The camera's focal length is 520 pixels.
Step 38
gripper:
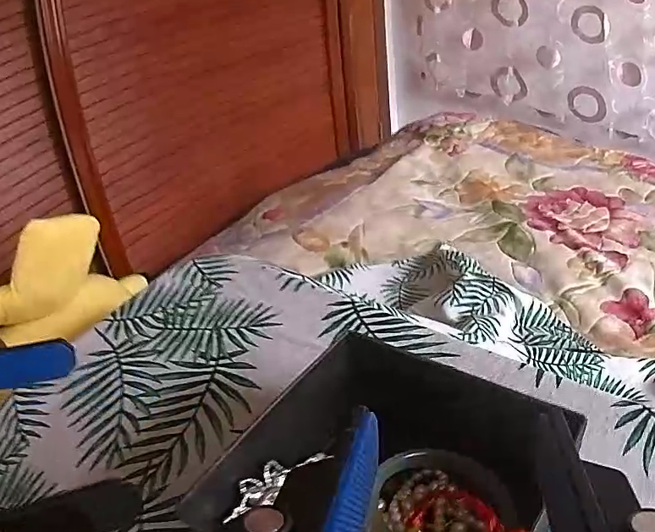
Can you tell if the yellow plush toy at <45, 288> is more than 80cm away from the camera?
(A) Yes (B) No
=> (B)
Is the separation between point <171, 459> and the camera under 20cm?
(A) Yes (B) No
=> (B)
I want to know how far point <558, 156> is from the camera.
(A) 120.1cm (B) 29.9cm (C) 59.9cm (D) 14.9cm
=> (A)
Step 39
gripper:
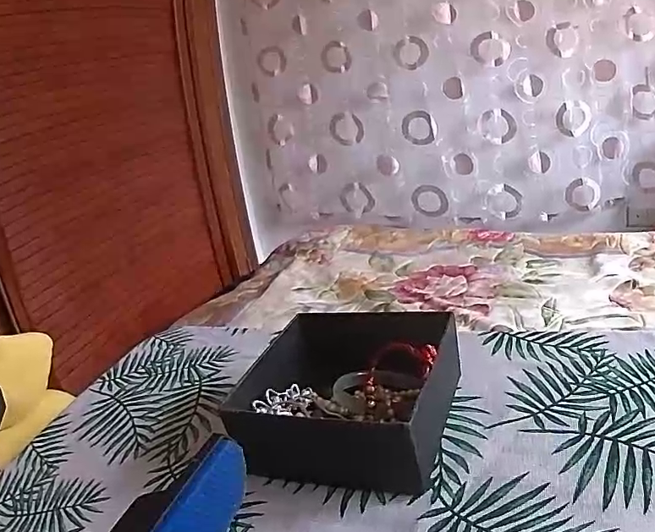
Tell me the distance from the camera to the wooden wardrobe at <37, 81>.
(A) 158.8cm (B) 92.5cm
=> (B)
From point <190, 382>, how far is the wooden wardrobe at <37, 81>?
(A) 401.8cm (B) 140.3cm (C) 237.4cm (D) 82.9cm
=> (D)
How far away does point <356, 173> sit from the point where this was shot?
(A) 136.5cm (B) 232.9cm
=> (B)
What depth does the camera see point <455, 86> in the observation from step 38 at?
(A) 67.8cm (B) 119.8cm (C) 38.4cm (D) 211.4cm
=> (D)
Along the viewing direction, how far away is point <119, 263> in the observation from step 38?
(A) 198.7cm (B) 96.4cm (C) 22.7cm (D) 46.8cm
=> (B)
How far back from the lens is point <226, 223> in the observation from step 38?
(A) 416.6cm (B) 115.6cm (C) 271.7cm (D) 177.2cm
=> (B)
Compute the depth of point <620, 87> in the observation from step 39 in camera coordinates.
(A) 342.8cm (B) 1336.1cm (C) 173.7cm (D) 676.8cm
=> (C)
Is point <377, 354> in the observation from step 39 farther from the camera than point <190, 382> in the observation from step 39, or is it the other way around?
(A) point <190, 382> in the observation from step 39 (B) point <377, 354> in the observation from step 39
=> (A)
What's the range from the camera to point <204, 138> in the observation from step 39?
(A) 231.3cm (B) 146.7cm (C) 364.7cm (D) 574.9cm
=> (B)
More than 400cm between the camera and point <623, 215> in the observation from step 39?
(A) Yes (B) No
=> (B)
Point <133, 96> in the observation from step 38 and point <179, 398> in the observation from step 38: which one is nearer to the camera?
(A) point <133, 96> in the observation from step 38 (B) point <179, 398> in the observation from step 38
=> (B)
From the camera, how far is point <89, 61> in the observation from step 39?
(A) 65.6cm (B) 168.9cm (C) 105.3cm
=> (C)
